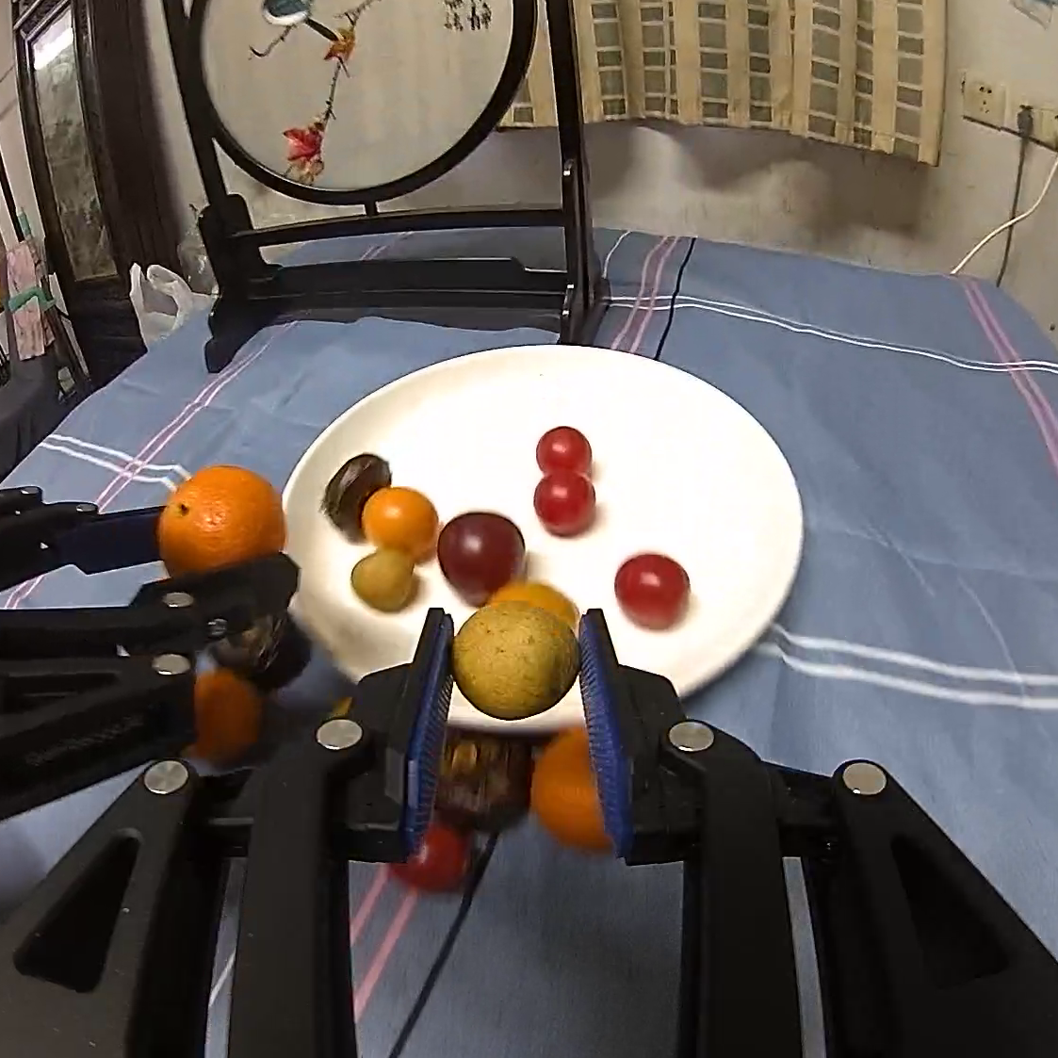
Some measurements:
Exceeds 47 millimeters in width: the tomato near (652, 588)? Answer: No
please estimate depth for the white bag
A rough figure will do. Answer: 1087 millimeters
From where this photo was taken, how far away is the white plate? A rough figure will do. Answer: 308 millimeters
Which of the tangerine near (222, 515) and the tomato near (652, 588) is at the greater distance from the camera? Answer: The tomato
how far apart the white bag near (160, 295) and the tomato near (652, 588)
A rough figure will do. Answer: 1301 millimeters
